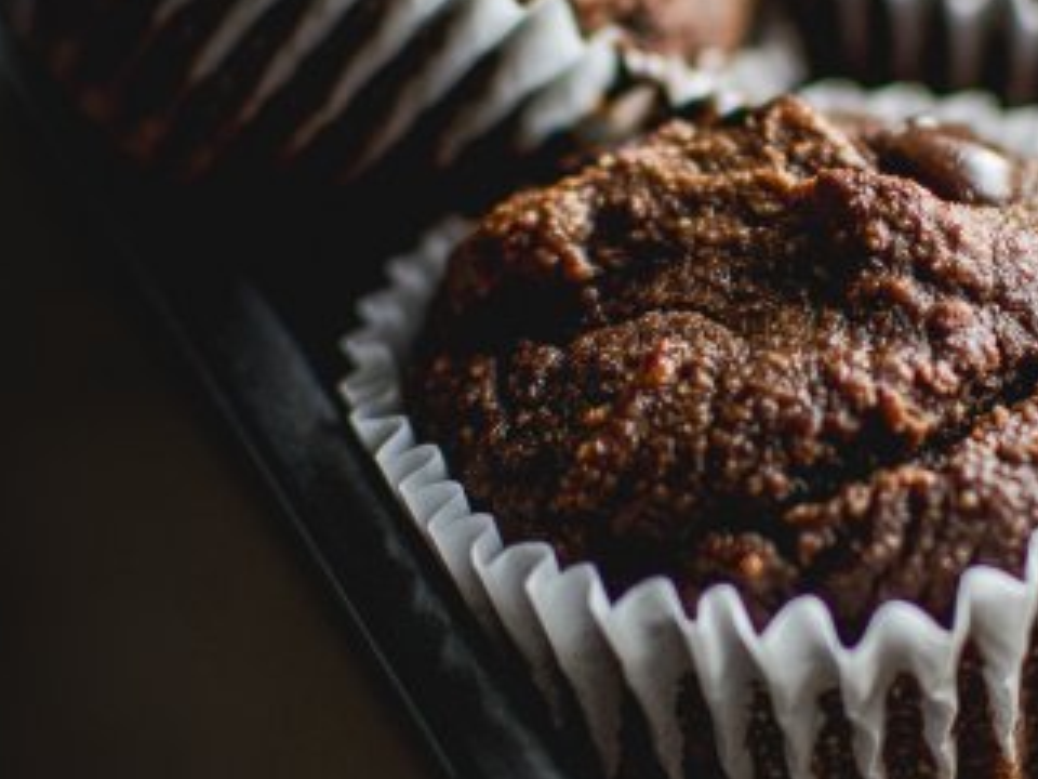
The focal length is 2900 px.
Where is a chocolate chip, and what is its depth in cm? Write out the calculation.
Position in the image: (948, 163)
Opposite edges: (870, 137), (1016, 186)
Apparent size = sqrt((1016 - 870)^2 + (186 - 137)^2) = 154 px
Physical size ≈ 1.2 cm
Depth = focal length * physical size / apparent size = 2900 * 1.2 / 154 = 22.6 cm
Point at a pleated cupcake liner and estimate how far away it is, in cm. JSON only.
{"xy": [909, 683], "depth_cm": 20.3}
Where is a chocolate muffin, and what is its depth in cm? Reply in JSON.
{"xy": [838, 469], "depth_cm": 20.8}
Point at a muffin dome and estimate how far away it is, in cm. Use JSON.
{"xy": [809, 358], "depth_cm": 21.1}
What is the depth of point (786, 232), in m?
0.217
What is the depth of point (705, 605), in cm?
20.0
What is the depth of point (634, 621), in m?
0.201
